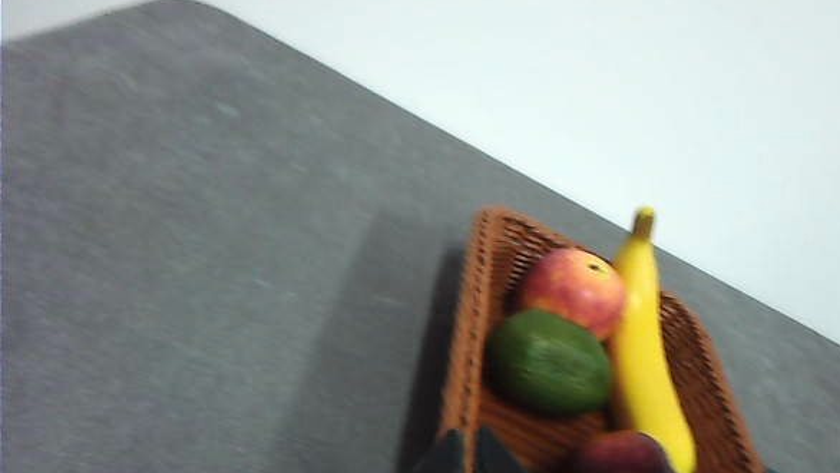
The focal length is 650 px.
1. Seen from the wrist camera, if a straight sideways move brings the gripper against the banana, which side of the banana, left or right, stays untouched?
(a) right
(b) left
(a) right
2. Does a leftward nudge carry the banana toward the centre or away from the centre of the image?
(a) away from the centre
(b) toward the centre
(b) toward the centre
